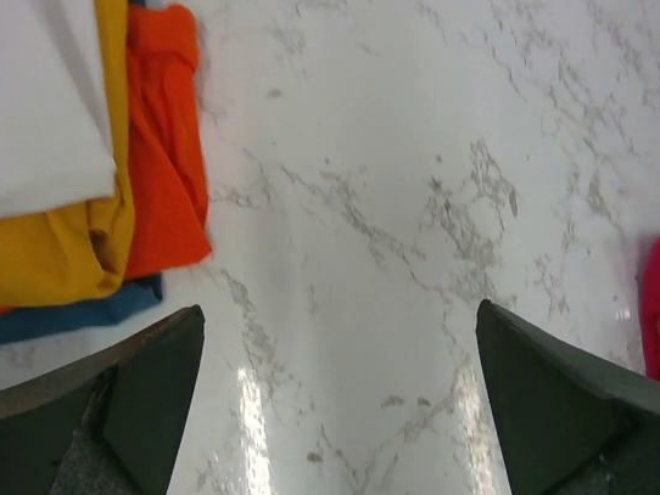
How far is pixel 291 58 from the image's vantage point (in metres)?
0.347

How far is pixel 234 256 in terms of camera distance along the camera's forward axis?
1.063 feet

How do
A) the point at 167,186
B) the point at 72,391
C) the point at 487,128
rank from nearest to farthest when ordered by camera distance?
the point at 72,391 < the point at 167,186 < the point at 487,128

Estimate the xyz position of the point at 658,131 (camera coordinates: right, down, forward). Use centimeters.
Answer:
(24.7, -8.7, 35.0)

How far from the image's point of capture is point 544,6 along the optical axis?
36.2 cm

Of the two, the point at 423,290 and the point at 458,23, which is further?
the point at 458,23

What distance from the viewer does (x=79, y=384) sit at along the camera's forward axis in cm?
8.6

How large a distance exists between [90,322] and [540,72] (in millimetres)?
358

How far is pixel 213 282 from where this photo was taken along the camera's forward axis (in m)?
0.321

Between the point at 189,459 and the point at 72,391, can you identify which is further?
the point at 189,459

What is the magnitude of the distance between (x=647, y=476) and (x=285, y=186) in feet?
0.946

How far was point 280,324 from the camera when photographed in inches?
12.52

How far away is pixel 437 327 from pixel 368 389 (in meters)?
0.063

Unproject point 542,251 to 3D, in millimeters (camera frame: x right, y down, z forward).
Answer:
(150, 3, 333)

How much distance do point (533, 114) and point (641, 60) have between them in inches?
3.95

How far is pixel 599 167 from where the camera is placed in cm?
34.4

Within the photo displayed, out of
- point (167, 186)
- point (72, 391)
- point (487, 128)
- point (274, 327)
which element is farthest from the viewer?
point (487, 128)

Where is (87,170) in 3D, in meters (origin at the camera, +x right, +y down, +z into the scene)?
(-0.120, -0.038, 0.239)

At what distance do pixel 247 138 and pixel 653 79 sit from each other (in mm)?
310

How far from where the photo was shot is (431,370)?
0.317 m

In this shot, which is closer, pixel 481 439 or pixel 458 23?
pixel 481 439

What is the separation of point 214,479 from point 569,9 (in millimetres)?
425

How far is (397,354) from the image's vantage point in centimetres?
31.8
